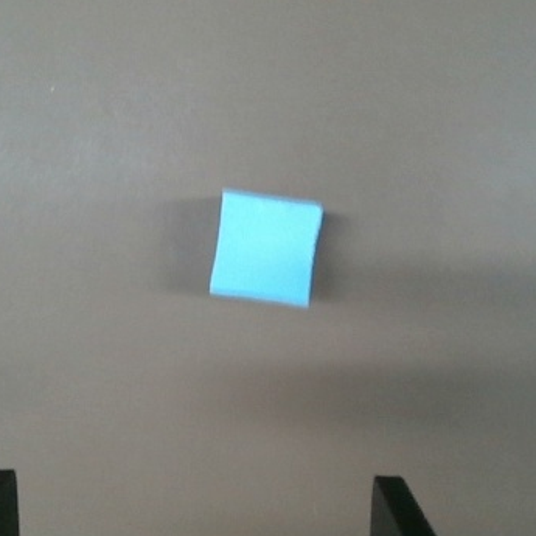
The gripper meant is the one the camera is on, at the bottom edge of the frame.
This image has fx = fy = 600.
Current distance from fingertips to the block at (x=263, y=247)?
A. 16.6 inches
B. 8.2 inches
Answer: B
